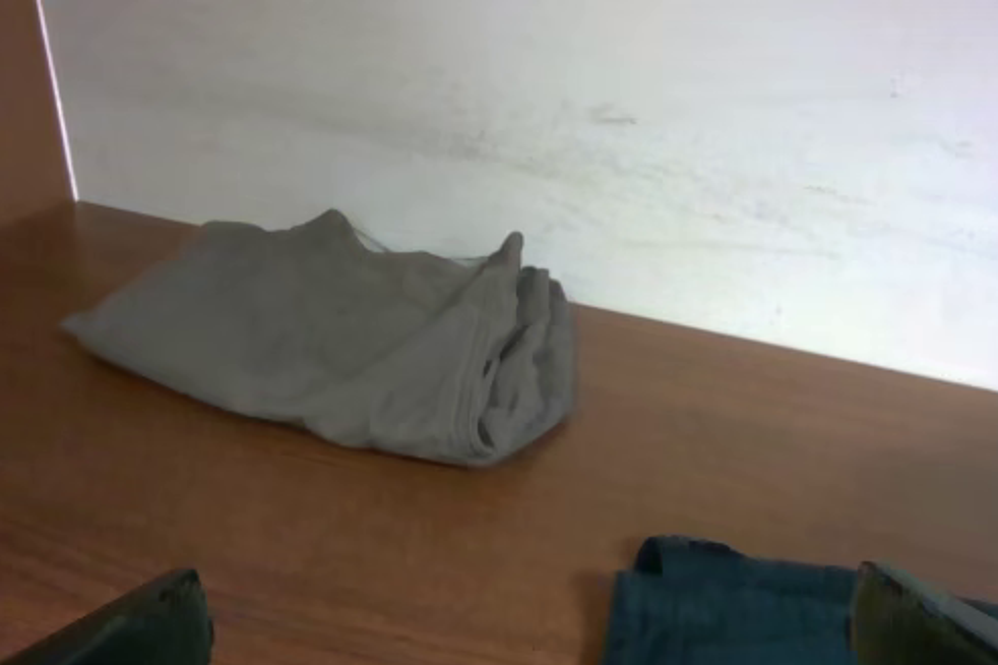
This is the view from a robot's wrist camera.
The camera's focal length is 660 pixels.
In image space from the wrist cam, does the gripper go up or down toward the black garment at (728, 659)? Answer in a sentence.
The gripper should go down.
how far sideways is the black garment at (728, 659) from the tool tip
Tell me briefly.
For the black garment at (728, 659): 8.5 cm to the right.
How far must the jaws travel forward to reach the level of the black garment at (728, 659)? Tell me briefly.
Still 13.1 cm.
